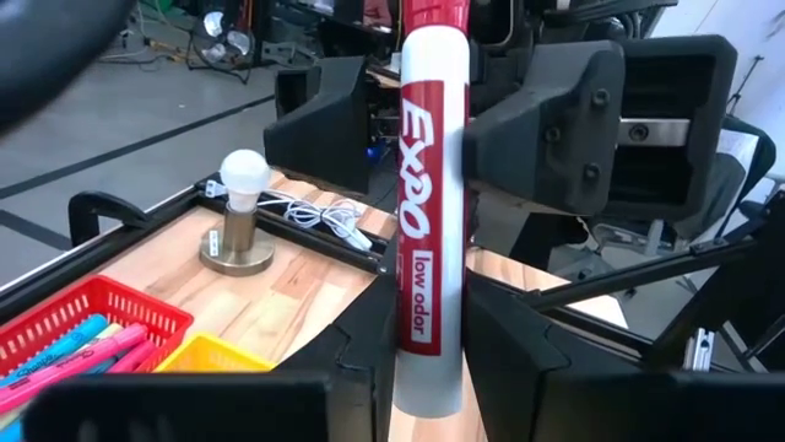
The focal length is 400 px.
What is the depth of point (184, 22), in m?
4.661
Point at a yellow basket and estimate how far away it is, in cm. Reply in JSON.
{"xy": [205, 354], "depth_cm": 36.9}
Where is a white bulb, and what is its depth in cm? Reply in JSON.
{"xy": [243, 166], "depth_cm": 47.8}
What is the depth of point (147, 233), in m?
0.532
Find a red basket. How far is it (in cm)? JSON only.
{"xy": [99, 295], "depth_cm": 38.9}
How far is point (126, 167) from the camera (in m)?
2.216
